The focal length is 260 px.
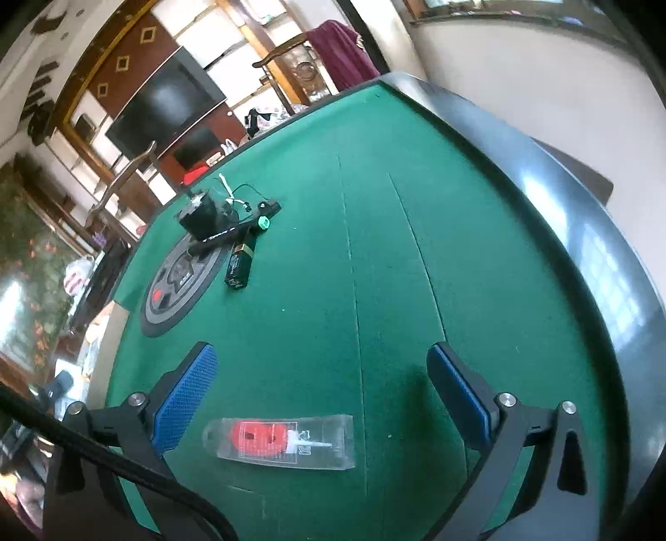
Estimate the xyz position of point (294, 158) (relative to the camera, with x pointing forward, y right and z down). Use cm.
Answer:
(38.1, -4.2, -18.6)

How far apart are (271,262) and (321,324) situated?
3.80 inches

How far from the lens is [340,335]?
0.164 m

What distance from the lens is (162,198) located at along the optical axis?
2450mm

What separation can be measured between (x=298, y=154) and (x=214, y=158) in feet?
7.258

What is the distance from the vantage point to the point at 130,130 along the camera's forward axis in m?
1.633

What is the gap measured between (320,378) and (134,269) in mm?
621

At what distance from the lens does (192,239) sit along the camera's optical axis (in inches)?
15.66

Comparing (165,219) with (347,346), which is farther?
(165,219)

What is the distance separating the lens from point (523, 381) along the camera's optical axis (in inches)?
3.55

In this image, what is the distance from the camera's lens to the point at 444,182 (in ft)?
0.635

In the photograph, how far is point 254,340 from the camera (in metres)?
0.197

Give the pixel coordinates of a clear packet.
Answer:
(283, 441)

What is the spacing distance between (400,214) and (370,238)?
0.033 metres

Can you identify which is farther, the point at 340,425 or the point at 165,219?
the point at 165,219

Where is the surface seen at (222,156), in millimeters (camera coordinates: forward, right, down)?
(2138, -940, -1128)

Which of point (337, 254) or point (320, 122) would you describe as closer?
point (337, 254)

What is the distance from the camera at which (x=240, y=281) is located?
240mm
